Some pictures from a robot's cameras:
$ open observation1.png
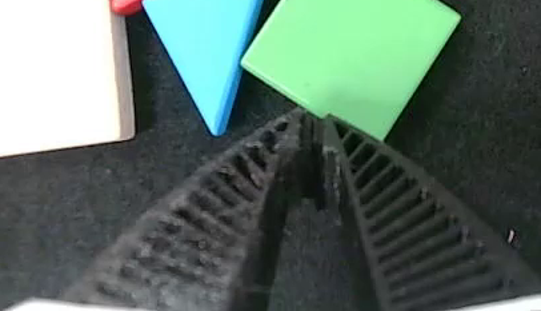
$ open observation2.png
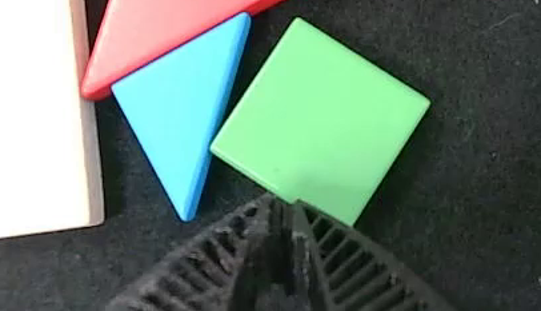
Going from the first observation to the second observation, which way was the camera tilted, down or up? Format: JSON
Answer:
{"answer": "up"}
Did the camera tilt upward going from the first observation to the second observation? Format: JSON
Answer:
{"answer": "yes"}
